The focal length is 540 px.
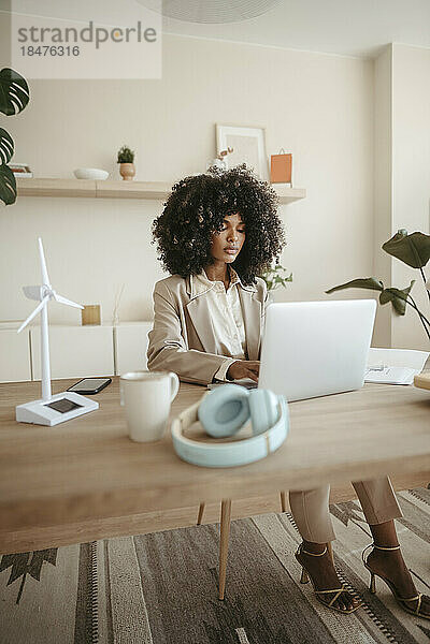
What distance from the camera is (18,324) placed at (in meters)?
3.34

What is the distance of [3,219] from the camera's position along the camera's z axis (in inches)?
138

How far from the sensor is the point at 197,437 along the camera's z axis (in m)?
0.92

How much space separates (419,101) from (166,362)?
3285 millimetres

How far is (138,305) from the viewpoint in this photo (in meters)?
3.75

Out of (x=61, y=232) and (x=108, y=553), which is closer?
(x=108, y=553)

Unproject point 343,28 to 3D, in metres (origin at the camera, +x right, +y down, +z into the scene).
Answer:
(0.85, -1.95, 3.60)

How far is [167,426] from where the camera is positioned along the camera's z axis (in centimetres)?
103

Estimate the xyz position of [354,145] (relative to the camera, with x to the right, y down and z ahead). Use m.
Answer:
(1.04, -1.33, 4.07)

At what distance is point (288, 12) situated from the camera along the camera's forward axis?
11.1ft

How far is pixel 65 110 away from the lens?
11.6ft

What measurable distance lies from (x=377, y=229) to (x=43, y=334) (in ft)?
11.2

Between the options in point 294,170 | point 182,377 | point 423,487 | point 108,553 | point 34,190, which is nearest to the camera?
point 182,377

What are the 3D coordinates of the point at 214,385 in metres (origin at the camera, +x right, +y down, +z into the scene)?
(0.00, 0.17, 1.42)

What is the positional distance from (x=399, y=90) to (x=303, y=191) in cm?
104

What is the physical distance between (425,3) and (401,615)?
3.38 m

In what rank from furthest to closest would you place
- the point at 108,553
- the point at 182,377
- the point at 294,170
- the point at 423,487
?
the point at 294,170, the point at 423,487, the point at 108,553, the point at 182,377

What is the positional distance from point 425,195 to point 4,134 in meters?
2.84

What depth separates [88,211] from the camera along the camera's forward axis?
3.63 m

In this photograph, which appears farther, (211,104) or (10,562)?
(211,104)

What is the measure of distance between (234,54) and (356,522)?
10.5ft

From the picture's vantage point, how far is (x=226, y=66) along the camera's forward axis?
3.79 metres

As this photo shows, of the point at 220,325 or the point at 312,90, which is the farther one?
the point at 312,90
